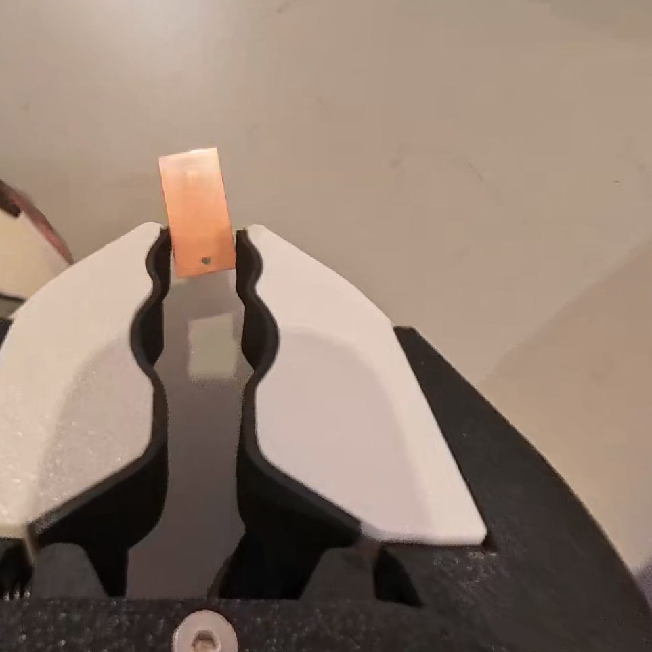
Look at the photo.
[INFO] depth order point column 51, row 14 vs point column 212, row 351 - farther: point column 51, row 14
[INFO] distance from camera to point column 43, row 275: 17 cm
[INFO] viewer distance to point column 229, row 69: 23 cm
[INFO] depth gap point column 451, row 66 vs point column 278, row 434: 15 cm
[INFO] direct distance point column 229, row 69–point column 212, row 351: 13 cm
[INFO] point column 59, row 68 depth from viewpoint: 23 cm
